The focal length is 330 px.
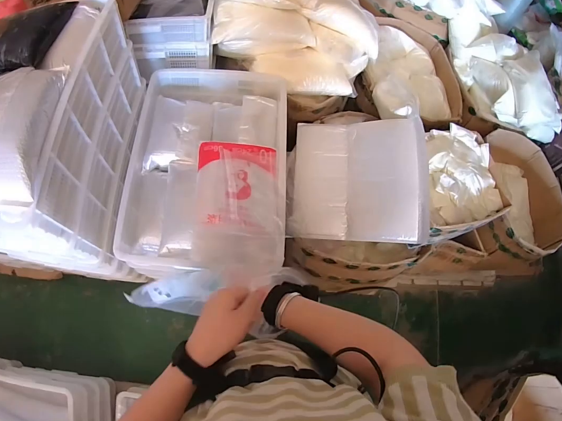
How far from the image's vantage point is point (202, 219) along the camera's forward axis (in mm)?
715

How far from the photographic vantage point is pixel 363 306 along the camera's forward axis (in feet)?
4.676

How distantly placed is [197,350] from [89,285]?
1.150 metres

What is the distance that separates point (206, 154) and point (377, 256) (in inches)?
27.33

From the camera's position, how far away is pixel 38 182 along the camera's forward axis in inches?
15.24

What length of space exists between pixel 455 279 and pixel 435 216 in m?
0.691

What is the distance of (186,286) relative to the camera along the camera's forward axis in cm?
61.9

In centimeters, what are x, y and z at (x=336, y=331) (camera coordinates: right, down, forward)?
(7.5, 15.3, 39.4)

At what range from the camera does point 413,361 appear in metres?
0.321

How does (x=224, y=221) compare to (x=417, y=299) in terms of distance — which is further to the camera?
(x=417, y=299)

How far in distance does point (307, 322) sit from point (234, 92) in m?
0.802

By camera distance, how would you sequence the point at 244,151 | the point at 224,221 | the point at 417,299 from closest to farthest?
the point at 224,221
the point at 244,151
the point at 417,299

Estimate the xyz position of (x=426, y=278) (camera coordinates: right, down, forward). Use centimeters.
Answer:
(66.9, 28.7, 134.1)

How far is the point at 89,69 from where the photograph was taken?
526 millimetres

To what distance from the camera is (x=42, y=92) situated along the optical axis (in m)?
0.407

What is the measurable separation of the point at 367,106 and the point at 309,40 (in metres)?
0.350

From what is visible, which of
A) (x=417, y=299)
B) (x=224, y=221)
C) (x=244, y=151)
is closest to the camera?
(x=224, y=221)

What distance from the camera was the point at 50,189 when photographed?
1.478 ft

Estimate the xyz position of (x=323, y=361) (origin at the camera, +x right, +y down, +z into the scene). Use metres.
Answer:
(0.062, 0.199, 0.399)

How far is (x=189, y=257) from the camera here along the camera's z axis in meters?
0.709

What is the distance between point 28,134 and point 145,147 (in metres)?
0.457

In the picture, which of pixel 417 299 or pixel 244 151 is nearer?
pixel 244 151

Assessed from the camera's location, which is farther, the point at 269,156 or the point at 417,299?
the point at 417,299
